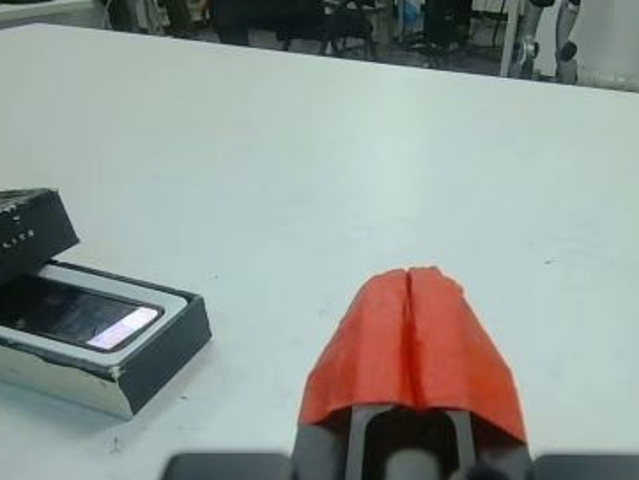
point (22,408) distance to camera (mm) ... 193
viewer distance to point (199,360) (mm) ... 211
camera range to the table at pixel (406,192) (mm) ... 357
